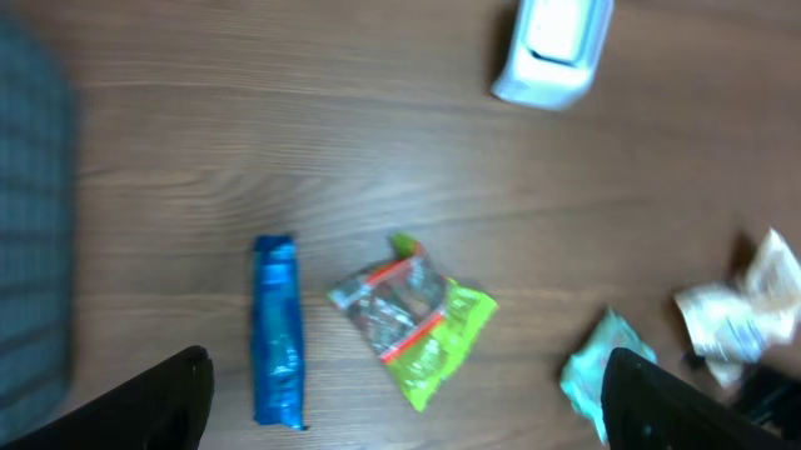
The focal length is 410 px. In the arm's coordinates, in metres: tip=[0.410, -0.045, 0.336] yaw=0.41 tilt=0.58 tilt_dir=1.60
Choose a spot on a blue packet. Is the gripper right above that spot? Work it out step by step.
Blue packet: at (277, 345)
Going straight down, the gripper lands at: (324, 280)
Error right in the image: about -0.044 m
Error up in the image: about -0.058 m
Image right, in the arm's axes = (cos(yaw), sin(yaw)) = (cos(0.41), sin(0.41)) = (0.917, 0.399)
Image up, in the arm's axes = (-sin(yaw), cos(yaw)) = (-0.399, 0.917)
Move = error right * image right + error up * image up = -0.044 * (0.917, 0.399) + (-0.058) * (-0.399, 0.917) = (-0.017, -0.071) m
Target = tip + move = (0.410, -0.045) + (-0.017, -0.071) = (0.393, -0.116) m
Length of the move = sqrt((-0.017)^2 + (-0.071)^2) = 0.073 m
Lined up (within 0.02 m)? 0.073 >= 0.02, so no
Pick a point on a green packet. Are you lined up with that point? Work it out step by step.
Green packet: at (418, 314)
Going straight down, the gripper lands at: (324, 280)
Error right in the image: about 0.091 m
Error up in the image: about -0.032 m
Image right, in the arm's axes = (cos(yaw), sin(yaw)) = (cos(0.41), sin(0.41)) = (0.917, 0.399)
Image up, in the arm's axes = (-sin(yaw), cos(yaw)) = (-0.399, 0.917)
Move = error right * image right + error up * image up = 0.091 * (0.917, 0.399) + (-0.032) * (-0.399, 0.917) = (0.096, 0.007) m
Target = tip + move = (0.410, -0.045) + (0.096, 0.007) = (0.506, -0.038) m
Length of the move = sqrt(0.096^2 + 0.007^2) = 0.096 m
Lined up (within 0.02 m)? 0.096 >= 0.02, so no
